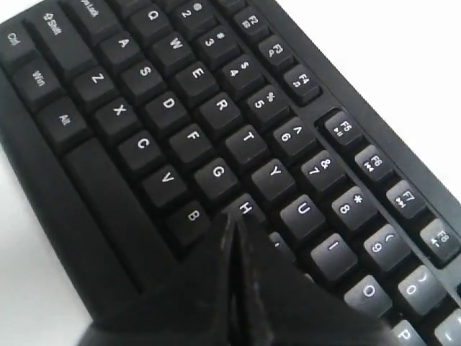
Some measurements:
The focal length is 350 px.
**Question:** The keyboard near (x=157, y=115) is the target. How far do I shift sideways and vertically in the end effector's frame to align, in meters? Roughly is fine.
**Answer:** Left: 0.03 metres; up: 0.04 metres

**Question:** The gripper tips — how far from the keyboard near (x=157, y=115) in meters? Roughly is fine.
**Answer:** Roughly 0.07 metres

